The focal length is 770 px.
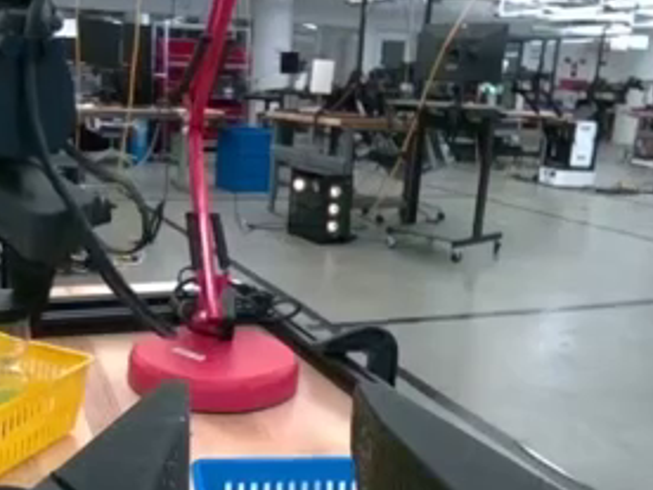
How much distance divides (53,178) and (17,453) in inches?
7.40

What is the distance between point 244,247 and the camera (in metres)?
4.881

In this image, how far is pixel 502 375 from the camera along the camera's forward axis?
10.504 ft

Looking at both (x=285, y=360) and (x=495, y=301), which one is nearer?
(x=285, y=360)

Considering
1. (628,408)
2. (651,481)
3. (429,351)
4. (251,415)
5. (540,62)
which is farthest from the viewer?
(540,62)

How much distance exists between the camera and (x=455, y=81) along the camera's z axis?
4.760 meters

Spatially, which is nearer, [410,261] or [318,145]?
[410,261]

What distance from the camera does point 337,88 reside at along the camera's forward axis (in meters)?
5.292

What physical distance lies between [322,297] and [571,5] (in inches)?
127.23

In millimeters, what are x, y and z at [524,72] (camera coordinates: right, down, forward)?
(1370, -1222, 5841)

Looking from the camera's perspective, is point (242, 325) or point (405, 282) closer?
point (242, 325)

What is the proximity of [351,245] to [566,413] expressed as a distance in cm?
248.3

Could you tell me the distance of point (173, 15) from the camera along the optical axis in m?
4.898

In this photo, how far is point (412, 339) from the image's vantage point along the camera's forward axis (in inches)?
138.74

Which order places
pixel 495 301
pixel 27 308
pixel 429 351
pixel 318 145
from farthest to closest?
pixel 318 145, pixel 495 301, pixel 429 351, pixel 27 308

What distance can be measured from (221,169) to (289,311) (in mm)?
4965

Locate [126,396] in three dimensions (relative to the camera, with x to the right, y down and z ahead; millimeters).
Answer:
(-164, 124, 608)

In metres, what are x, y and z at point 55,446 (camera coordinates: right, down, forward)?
(-0.189, 0.141, 0.508)

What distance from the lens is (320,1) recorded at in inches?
213.65

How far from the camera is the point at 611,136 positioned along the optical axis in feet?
21.395

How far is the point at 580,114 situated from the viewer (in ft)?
20.035

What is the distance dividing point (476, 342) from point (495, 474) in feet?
11.730

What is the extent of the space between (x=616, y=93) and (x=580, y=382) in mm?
3498
